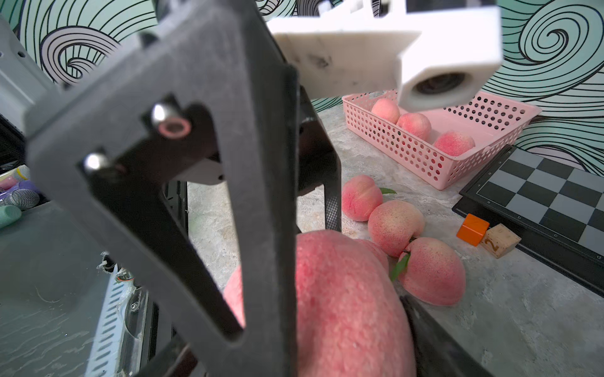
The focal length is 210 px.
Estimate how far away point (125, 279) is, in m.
0.349
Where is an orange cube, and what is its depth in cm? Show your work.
Location: (475, 226)
Edges: (466, 241), (479, 218)
Apparent size = √((479 − 466)² + (241 − 218)²) = 26 px
Real size ≈ 3.8 cm
Distance = focal length × real size / apparent size = 210 × 3.8 / 26 = 30.7 cm
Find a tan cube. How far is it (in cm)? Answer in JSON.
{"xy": [500, 241], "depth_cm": 29.7}
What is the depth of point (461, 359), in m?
0.063
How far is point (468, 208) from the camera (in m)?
0.358
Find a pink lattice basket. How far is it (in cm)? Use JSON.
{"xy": [494, 118], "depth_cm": 48.9}
